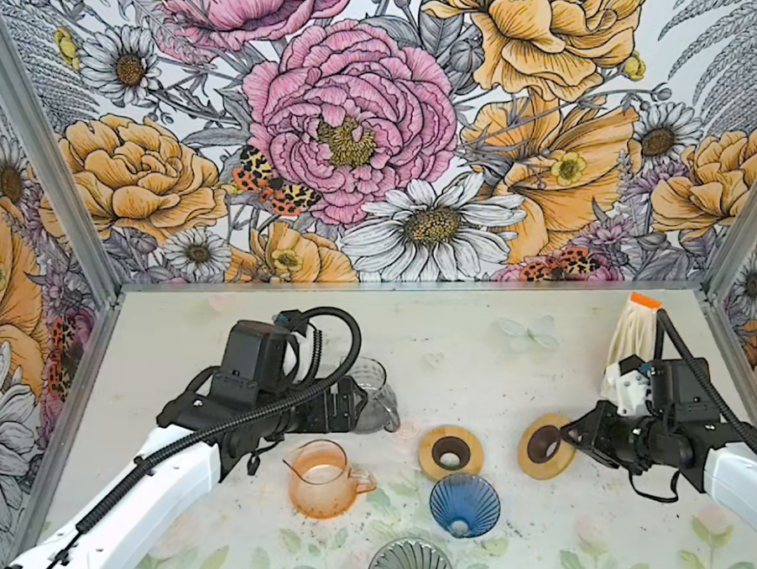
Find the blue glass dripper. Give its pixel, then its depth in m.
(457, 501), 0.909 m
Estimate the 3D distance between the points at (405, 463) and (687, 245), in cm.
69.9
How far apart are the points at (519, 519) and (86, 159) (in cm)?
90.6
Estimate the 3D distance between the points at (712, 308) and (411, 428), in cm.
66.9
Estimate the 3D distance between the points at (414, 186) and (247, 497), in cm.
58.5
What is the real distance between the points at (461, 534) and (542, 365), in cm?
35.9
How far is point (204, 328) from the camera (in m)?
1.182
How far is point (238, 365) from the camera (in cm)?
64.4
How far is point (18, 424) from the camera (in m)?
0.981
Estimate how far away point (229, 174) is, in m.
1.087
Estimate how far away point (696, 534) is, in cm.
92.2
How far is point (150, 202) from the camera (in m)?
1.134
